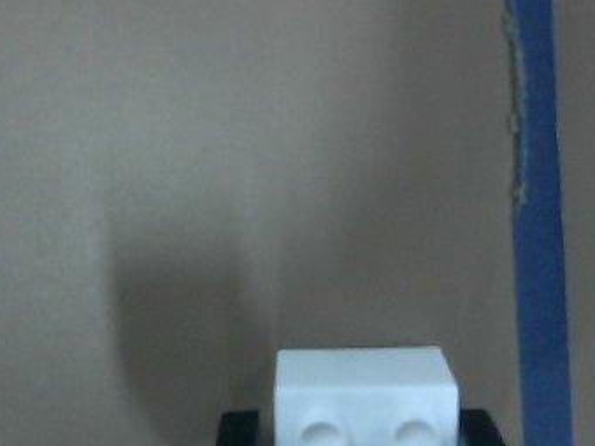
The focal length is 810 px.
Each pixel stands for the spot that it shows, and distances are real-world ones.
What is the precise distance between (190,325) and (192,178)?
2.9 cm

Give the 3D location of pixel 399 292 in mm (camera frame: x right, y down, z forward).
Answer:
(20, 13, 160)

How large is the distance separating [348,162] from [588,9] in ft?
0.175

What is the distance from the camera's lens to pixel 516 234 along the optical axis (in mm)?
159

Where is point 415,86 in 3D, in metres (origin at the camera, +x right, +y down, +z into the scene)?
(0.022, -0.026, 0.153)

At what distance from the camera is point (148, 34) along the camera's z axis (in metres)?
0.150

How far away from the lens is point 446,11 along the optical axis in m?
0.150

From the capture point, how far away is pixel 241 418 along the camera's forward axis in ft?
0.512

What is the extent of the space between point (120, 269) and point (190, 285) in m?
0.014

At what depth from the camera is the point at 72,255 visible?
158mm

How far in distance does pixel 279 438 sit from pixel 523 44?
0.085 m

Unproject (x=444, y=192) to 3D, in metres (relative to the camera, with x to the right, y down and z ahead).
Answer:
(0.028, -0.006, 0.157)

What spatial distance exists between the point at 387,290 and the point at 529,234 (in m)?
0.030

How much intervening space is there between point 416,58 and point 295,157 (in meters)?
0.029

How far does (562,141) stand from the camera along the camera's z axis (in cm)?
15.5

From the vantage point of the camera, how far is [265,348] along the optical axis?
0.162 m

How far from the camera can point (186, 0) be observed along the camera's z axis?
0.149 metres

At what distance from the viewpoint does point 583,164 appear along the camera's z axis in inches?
6.15
